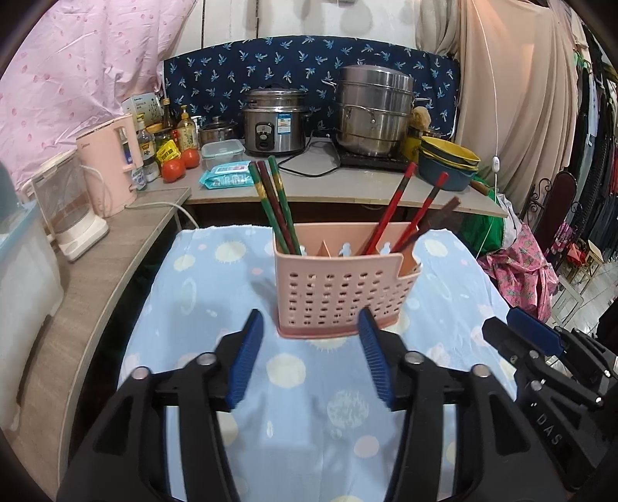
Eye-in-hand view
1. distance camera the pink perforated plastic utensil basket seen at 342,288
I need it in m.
Approx. 0.262 m.
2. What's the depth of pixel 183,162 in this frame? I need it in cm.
Approx. 68.9 cm.
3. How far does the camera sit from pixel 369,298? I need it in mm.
Approx. 286 mm.
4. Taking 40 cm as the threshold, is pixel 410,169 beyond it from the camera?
No.
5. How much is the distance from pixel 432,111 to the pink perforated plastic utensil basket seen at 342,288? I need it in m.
Approx. 1.058 m.
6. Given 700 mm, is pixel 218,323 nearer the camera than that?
Yes.
